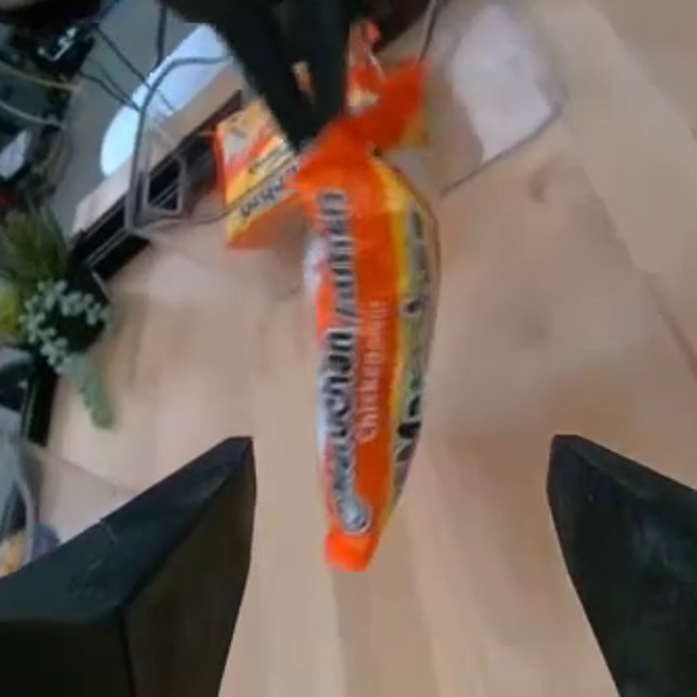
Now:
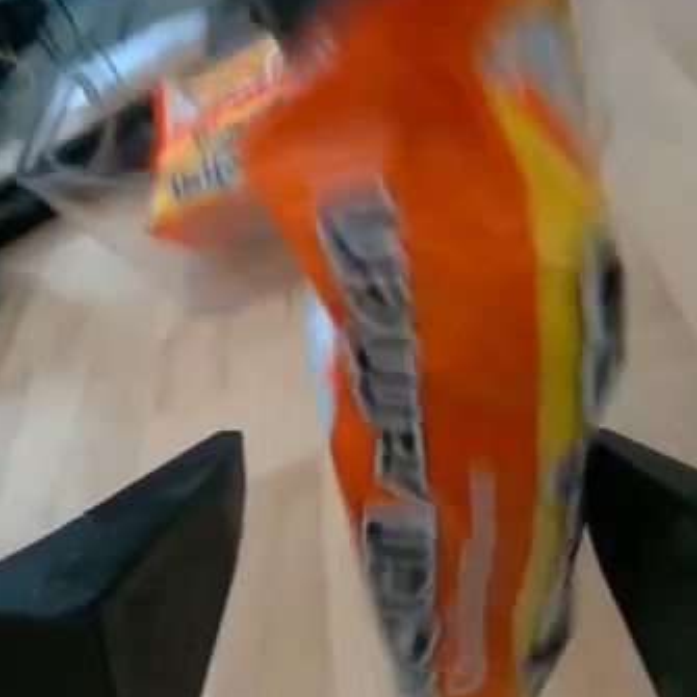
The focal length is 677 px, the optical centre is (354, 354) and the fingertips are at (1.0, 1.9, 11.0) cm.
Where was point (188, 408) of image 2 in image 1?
[280, 375]
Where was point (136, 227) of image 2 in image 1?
[215, 241]
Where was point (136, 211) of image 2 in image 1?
[213, 229]
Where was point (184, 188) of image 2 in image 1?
[247, 208]
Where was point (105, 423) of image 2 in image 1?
[225, 397]
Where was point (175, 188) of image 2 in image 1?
[241, 209]
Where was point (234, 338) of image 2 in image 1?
[303, 314]
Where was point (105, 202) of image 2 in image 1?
[187, 227]
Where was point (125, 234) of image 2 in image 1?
[208, 248]
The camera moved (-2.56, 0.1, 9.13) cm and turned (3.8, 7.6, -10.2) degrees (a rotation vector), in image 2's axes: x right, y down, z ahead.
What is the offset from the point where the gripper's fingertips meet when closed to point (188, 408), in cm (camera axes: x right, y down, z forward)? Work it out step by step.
Same point in image 1: (280, 375)
Lens distortion: small
Corrected for the turn = (280, 375) rotated by (-3.8, -7.6, 10.2) degrees = (181, 399)
Parallax in y = 399 - 408 = -9 px, too small to triangulate
Depth ~ 31.0 cm
Right of the camera = (x - centre x) * depth / focal length = (188 - 354) * 31.0 / 677 = -7.6 cm
Down from the camera = (y - centre y) * depth / focal length = (408 - 354) * 31.0 / 677 = 2.5 cm
From the fingertips = (right, down, depth) - fingertips = (-7.6, 2.5, 31.0) - (1.0, 1.9, 11.0) = (-8.6, 0.6, 20.0) cm
Between the fingers? no
